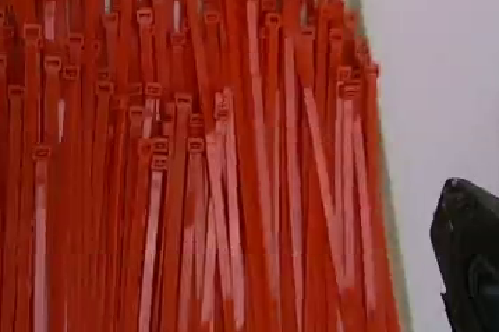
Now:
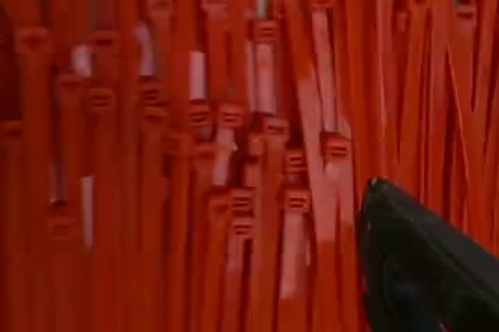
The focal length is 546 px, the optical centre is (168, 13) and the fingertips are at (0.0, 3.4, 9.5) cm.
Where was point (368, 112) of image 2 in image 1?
[243, 91]
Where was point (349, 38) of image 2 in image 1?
[230, 43]
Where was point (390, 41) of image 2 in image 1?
[256, 45]
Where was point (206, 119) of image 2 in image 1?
[138, 91]
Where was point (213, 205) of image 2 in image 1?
[141, 146]
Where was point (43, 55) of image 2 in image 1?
[37, 42]
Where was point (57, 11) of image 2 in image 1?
[47, 18]
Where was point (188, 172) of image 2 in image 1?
[125, 122]
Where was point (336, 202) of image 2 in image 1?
[223, 147]
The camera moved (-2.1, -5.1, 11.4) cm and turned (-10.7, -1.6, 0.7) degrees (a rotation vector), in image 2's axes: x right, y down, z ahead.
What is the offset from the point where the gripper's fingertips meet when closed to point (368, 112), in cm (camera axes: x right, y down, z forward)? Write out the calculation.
Same point in image 1: (243, 91)
Lens distortion: small
Corrected for the turn = (243, 91) rotated by (10.7, 1.6, -0.7) degrees = (258, -12)
Shift in y = -12 - 112 = -124 px
Pixels from centre = -12 - 13 = -25 px
Depth = (focal length * move down - pixels from centre * move ahead) / shift = (546 * (-5.1) - (-25) * 11.4) / (-124) = (-2784.6 - (-285)) / (-124) = -2499.6 / (-124) = 20.2 cm
Right of the camera = (x - centre x) * depth / focal length = (368 - 168) * 20.2 / 546 = 7.4 cm
Down from the camera = (y - centre y) * depth / focal length = (112 - 13) * 20.2 / 546 = 3.7 cm
Offset = (right, down, depth) - fingertips = (7.4, 3.7, 20.2) - (0.0, 3.4, 9.5) = (7.4, 0.3, 10.7) cm
Between the fingers? no
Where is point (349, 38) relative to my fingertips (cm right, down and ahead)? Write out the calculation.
Same point in image 1: (230, 43)
Lens distortion: small
Corrected for the turn = (230, 43) rotated by (10.7, 1.6, -0.7) degrees = (246, -60)
Shift in x = 246 - 349 = -103 px
Pixels from centre = 246 - 168 = 78 px
Depth = (focal length * move right - pixels from centre * move ahead) / shift = (546 * (-2.1) - 78 * 11.4) / (-103) = (-1146.6 - 889.2) / (-103) = -2035.8 / (-103) = 19.8 cm
Right of the camera = (x - centre x) * depth / focal length = (349 - 168) * 19.8 / 546 = 6.6 cm
Down from the camera = (y - centre y) * depth / focal length = (38 - 13) * 19.8 / 546 = 0.9 cm
Offset = (right, down, depth) - fingertips = (6.6, 0.9, 19.8) - (0.0, 3.4, 9.5) = (6.6, -2.5, 10.3) cm
Between the fingers? no
